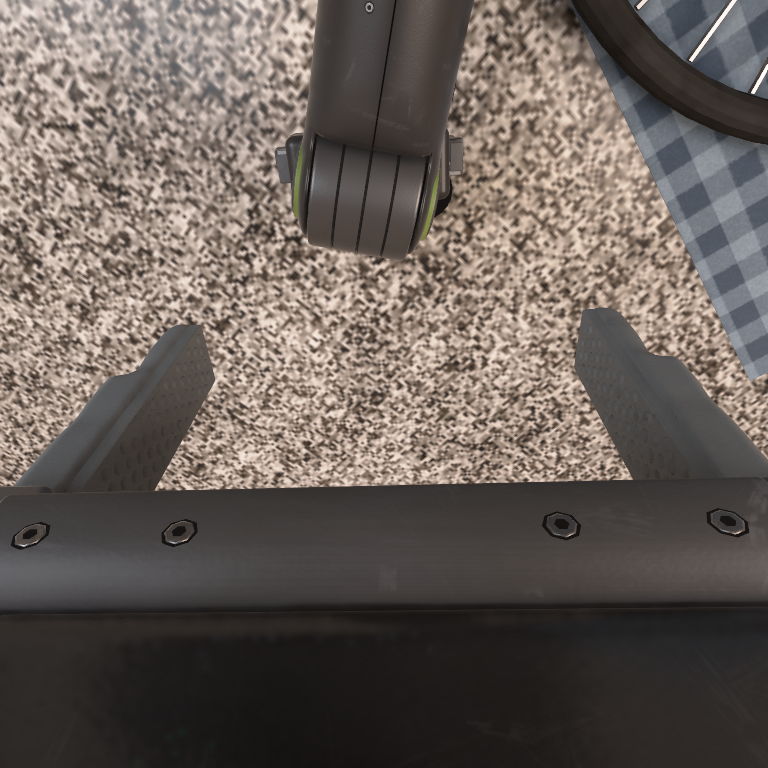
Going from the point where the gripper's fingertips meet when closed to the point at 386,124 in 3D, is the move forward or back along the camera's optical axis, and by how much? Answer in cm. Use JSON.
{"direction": "forward", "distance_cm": 7.9}

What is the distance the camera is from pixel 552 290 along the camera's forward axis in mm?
581

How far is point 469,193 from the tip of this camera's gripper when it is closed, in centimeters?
41.7

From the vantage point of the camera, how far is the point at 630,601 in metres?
0.061

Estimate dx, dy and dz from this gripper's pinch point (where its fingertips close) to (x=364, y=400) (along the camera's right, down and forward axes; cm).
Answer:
(-2.6, 3.2, 50.1)

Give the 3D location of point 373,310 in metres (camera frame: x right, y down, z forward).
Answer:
(-0.012, -0.082, 0.601)

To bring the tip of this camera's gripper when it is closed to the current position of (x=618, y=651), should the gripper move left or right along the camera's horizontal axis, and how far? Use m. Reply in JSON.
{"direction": "right", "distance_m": 0.022}

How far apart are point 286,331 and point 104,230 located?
213mm

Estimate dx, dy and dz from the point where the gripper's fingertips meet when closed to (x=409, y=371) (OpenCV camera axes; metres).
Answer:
(0.028, -0.003, 0.477)

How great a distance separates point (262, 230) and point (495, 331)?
0.275 meters

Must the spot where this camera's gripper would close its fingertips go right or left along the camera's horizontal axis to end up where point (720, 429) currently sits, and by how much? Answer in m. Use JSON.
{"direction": "right", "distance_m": 0.063}

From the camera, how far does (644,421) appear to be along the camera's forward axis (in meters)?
0.114

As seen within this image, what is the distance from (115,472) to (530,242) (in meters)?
0.515

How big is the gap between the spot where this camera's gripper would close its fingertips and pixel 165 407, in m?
0.065

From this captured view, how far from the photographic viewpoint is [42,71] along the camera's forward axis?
491mm

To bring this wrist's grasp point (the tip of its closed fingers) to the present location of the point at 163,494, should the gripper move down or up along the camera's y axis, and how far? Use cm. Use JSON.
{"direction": "down", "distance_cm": 2.8}

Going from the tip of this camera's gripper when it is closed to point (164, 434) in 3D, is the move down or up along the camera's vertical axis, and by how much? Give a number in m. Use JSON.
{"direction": "down", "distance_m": 0.024}

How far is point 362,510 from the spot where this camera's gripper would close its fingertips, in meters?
0.094

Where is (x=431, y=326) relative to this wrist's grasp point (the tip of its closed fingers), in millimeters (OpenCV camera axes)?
(52, -53, 446)

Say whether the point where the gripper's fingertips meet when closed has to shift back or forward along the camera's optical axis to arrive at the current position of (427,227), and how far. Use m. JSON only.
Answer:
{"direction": "forward", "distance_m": 0.123}
